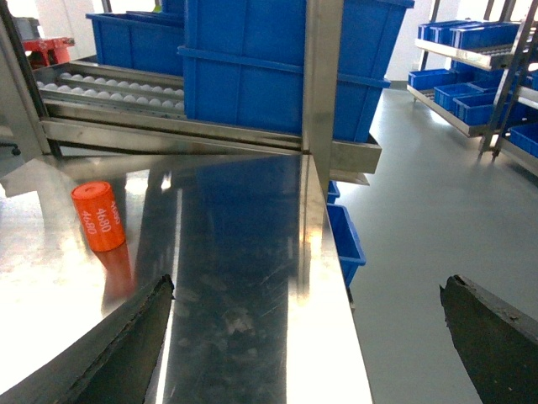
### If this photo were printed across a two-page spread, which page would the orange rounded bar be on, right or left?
Left

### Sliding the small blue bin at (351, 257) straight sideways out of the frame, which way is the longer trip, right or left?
Left

